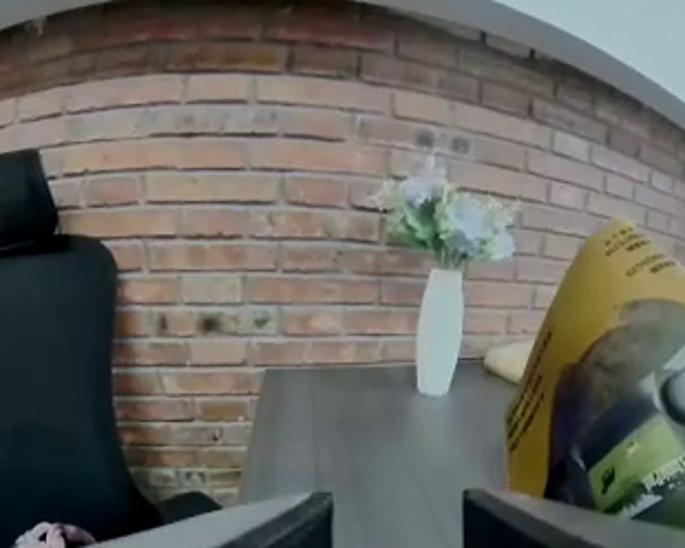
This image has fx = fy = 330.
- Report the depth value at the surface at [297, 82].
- The surface at [297, 82] sits about 57.4 cm away.
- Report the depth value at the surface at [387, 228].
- The surface at [387, 228] sits about 62.1 cm away.
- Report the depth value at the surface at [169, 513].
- The surface at [169, 513] sits about 39.4 cm away.
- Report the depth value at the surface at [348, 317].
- The surface at [348, 317] sits about 63.1 cm away.
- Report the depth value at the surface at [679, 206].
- The surface at [679, 206] sits about 70.6 cm away.
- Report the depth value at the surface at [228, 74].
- The surface at [228, 74] sits about 55.9 cm away.
